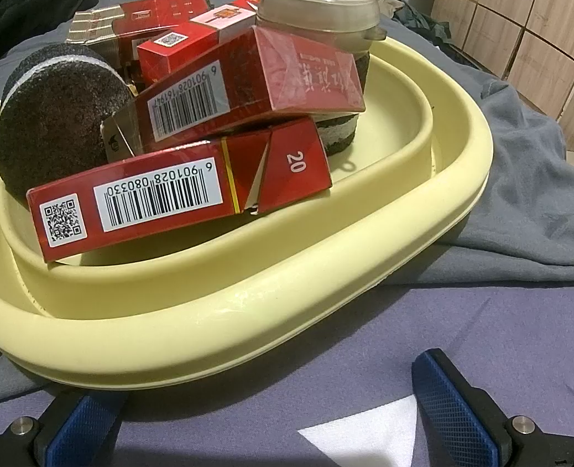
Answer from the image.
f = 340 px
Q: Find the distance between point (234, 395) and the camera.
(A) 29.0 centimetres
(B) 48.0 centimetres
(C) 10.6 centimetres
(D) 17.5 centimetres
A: C
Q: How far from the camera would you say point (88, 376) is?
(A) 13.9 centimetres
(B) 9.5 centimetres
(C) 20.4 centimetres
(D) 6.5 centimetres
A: D
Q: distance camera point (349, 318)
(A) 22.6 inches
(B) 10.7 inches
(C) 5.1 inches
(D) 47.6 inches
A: C
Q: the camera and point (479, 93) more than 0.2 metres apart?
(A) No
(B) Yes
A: B
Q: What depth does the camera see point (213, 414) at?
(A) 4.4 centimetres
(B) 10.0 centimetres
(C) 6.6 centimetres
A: B
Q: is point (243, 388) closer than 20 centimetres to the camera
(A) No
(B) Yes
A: B
